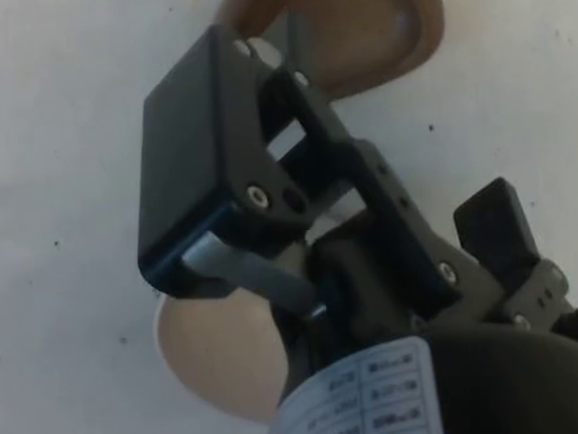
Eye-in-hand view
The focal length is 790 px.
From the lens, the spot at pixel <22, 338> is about 45.0 centimetres away.
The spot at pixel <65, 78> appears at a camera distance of 34.1 centimetres.
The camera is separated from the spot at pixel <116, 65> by 33.5 centimetres.
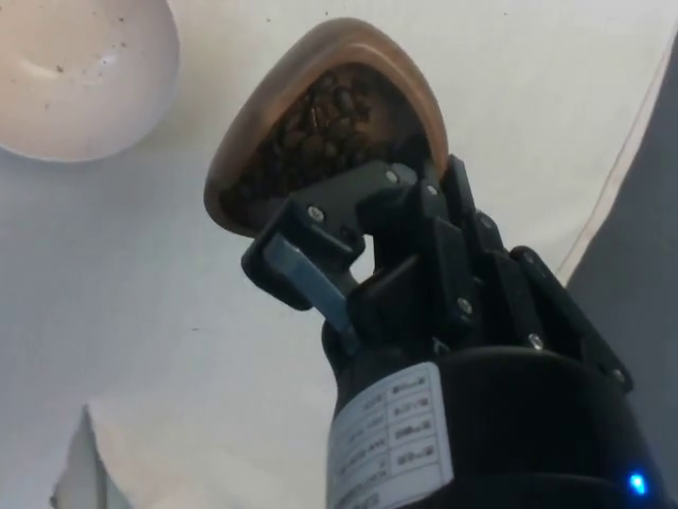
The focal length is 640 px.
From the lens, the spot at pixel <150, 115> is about 35.3 centimetres away.
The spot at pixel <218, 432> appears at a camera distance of 57.3 centimetres.
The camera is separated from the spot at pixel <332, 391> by 59.2 centimetres.
